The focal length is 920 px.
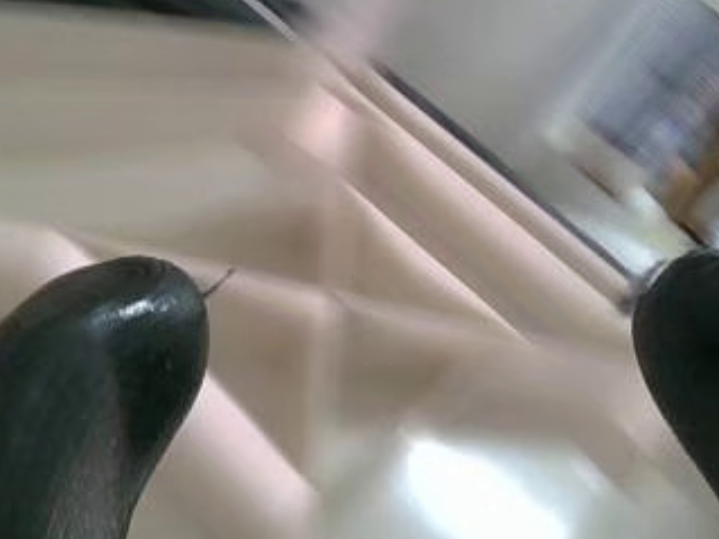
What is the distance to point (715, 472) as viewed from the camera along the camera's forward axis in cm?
8.7

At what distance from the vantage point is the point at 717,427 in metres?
0.085

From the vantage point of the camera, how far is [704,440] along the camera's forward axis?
88 mm

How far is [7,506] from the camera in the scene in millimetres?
60
